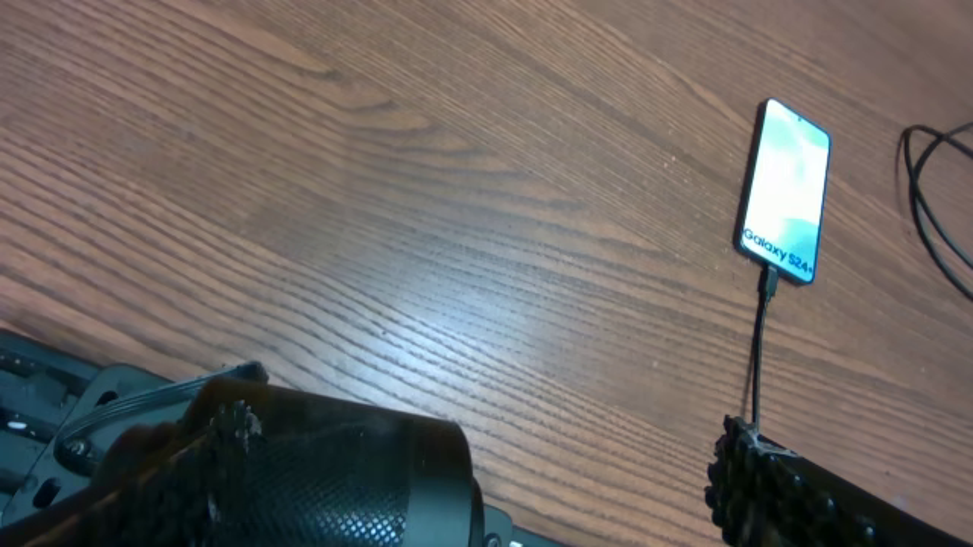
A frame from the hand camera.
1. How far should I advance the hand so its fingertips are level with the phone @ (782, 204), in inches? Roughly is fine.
Approximately 12 in
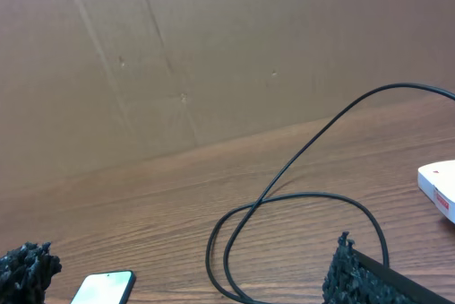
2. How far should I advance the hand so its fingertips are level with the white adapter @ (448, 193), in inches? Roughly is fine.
Approximately 6 in
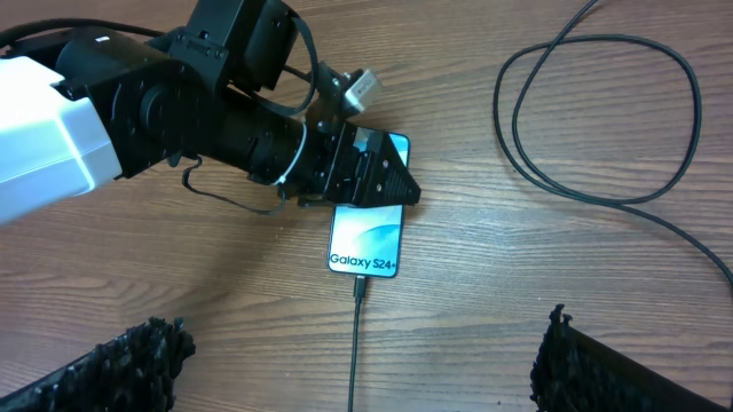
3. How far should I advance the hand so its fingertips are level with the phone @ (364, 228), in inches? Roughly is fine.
Approximately 11 in
